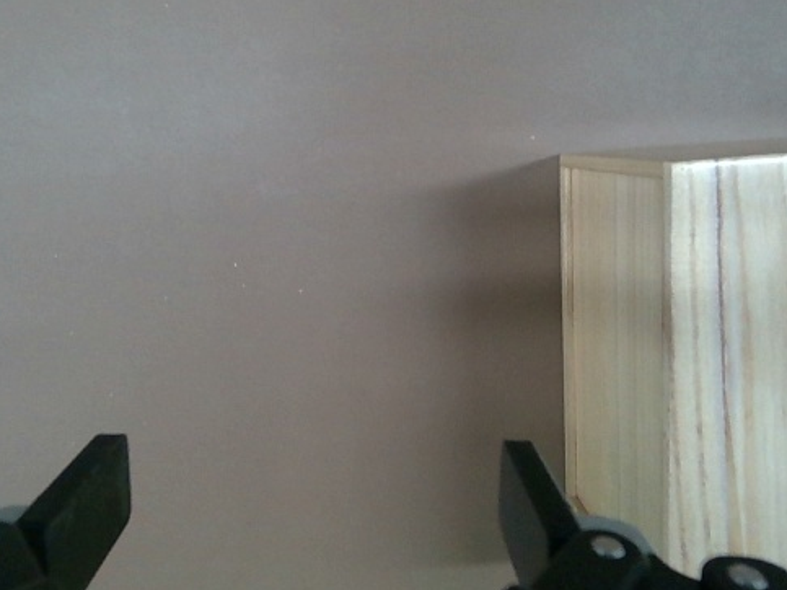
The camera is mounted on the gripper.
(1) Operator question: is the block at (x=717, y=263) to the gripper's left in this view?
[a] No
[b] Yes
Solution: a
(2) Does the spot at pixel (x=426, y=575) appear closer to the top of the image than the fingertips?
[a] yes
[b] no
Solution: b
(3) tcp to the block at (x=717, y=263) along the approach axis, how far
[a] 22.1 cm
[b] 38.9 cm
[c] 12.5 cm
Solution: a
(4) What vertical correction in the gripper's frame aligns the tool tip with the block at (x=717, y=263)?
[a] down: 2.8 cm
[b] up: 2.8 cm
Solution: b
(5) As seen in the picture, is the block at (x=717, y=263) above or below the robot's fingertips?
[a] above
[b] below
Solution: a
